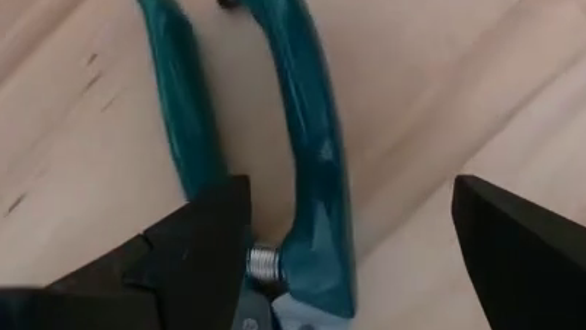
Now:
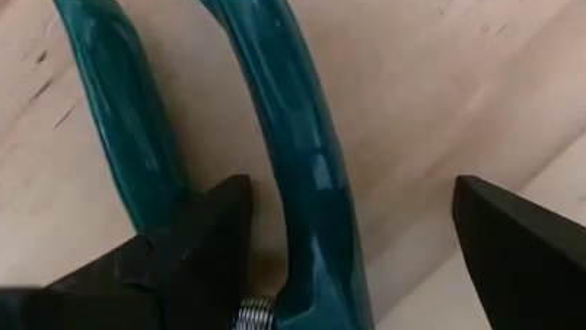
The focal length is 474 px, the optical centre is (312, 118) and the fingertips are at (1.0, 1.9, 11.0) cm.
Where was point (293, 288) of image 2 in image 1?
[296, 236]
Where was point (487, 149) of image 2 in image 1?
[440, 130]
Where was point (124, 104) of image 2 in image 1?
[181, 83]
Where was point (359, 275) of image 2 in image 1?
[347, 231]
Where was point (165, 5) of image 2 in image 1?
[201, 15]
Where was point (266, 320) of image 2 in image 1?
[273, 259]
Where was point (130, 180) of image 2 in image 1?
[181, 142]
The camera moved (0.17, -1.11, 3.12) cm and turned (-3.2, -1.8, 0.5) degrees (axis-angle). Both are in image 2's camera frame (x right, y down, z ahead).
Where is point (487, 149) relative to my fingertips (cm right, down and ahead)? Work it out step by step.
In image 1: (440, 130)
Lens distortion: small
With the camera's turn undone = (440, 130) rotated by (3.2, 1.8, -0.5) degrees = (456, 102)
Parallax in y = 102 - 149 = -47 px
Pixels from centre = 102 - 118 = -16 px
Depth = (focal length × move down - pixels from centre × move ahead) / parallax = (474 × (-1.11) - (-16) × 3.12) / (-47) = (-526.14 - (-49.92)) / (-47) = -476.22 / (-47) = 10.1 cm
Right of the camera = (x - centre x) × depth / focal length = (487 - 312) × 10.1 / 474 = 3.7 cm
Down from the camera = (y - centre y) × depth / focal length = (149 - 118) × 10.1 / 474 = 0.7 cm
From the fingertips = (right, down, depth) - fingertips = (3.7, 0.7, 10.1) - (1.0, 1.9, 11.0) = (2.7, -1.2, -0.9) cm
Between the fingers? maybe
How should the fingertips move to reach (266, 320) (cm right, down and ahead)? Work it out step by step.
In image 1: (273, 259)
Lens distortion: small
With the camera's turn undone = (273, 259) rotated by (3.2, 1.8, -0.5) degrees = (290, 231)
Parallax in y = 231 - 320 = -89 px
Pixels from centre = 231 - 118 = 113 px
Depth = (focal length × move down - pixels from centre × move ahead) / parallax = (474 × (-1.11) - 113 × 3.12) / (-89) = (-526.14 - 352.56) / (-89) = -878.7 / (-89) = 9.9 cm
Right of the camera = (x - centre x) × depth / focal length = (266 - 312) × 9.9 / 474 = -1.0 cm
Down from the camera = (y - centre y) × depth / focal length = (320 - 118) × 9.9 / 474 = 4.2 cm
From the fingertips = (right, down, depth) - fingertips = (-1.0, 4.2, 9.9) - (1.0, 1.9, 11.0) = (-2.0, 2.3, -1.1) cm
Between the fingers? no
